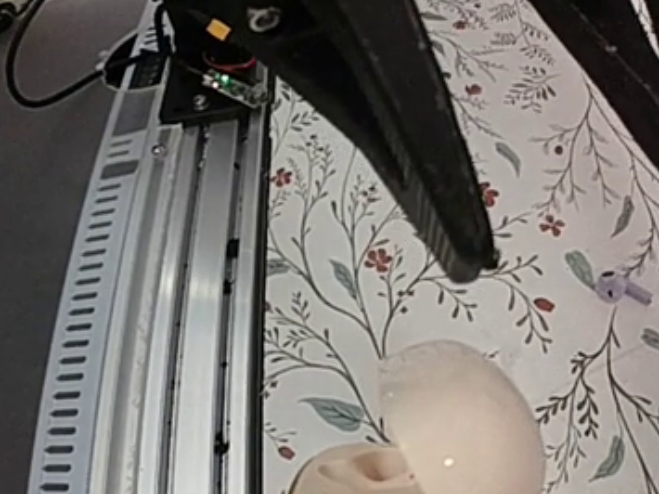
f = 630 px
point-to-point distance the surface at [125, 220]–the surface at [544, 337]	10.7 in
the surface at [650, 385] depth	11.4 in
3D dist the surface at [466, 169] to the surface at [186, 177]	14.4 in
the surface at [167, 320] z distance from camera	14.0 in
estimated depth of the surface at [544, 337]	12.4 in
